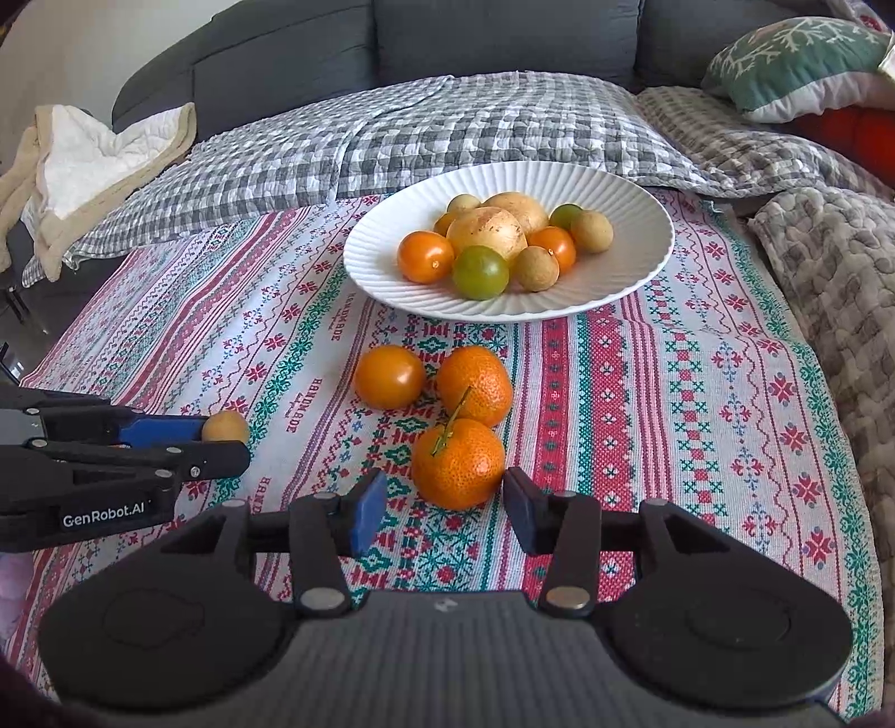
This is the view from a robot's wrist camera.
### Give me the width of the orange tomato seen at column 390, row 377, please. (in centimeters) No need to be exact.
4cm

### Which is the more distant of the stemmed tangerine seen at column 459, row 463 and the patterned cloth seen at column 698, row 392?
the patterned cloth

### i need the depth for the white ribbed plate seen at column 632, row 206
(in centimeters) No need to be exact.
25cm

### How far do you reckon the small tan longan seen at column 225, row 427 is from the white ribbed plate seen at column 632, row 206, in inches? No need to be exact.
11in

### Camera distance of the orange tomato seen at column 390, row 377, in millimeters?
201mm

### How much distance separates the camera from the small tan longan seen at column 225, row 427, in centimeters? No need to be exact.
19cm

